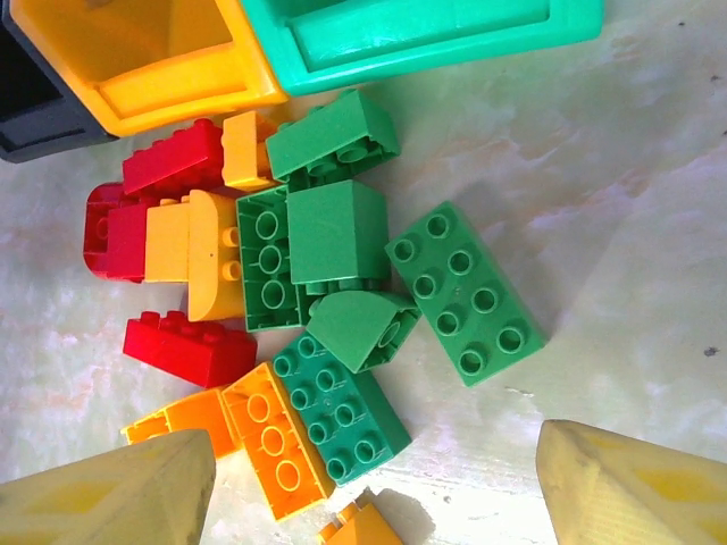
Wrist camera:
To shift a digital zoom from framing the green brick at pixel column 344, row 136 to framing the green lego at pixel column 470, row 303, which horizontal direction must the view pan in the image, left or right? Right.
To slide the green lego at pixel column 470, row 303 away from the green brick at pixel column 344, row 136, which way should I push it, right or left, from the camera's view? Right.
